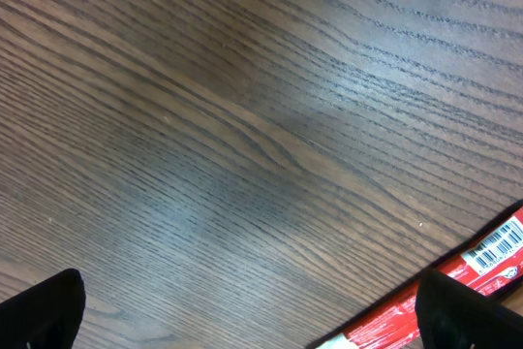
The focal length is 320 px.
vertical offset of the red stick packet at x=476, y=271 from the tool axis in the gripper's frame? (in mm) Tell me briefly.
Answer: The gripper should go 50 mm down.
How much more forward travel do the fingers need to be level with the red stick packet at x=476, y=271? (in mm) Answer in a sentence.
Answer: Along the gripper's pointing direction, the red stick packet at x=476, y=271 lies ahead of the fingertips by 59 mm.
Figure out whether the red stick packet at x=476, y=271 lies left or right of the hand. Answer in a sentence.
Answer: To grasp the red stick packet at x=476, y=271, the jaws have to slide right.
